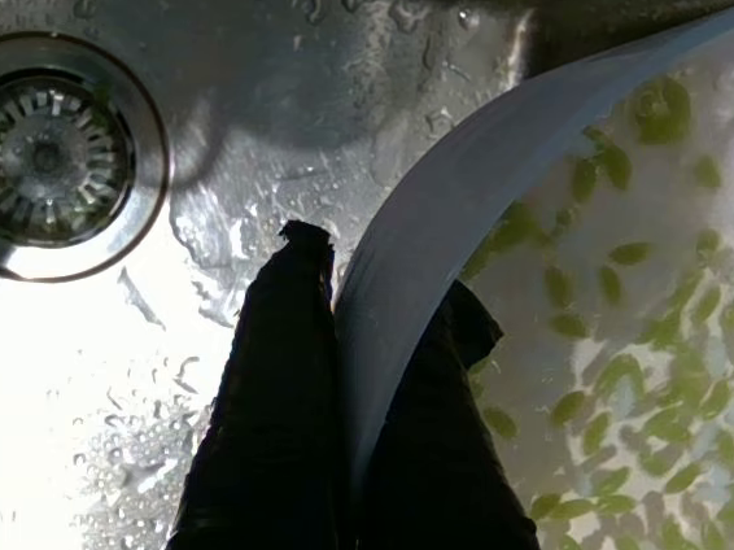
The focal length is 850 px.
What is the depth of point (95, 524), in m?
0.459
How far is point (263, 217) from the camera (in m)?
0.426
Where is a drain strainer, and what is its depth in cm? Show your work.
Position in the image: (40, 138)
Opposite edges: (0, 40), (83, 274)
Span in the image = sqrt((83 - 0)^2 + (274 - 40)^2) = 248 px
True span: about 11.5 cm
Depth = focal length * true span / span in the image = 850 * 11.5 / 248 = 39.4 cm
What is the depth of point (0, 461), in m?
0.440
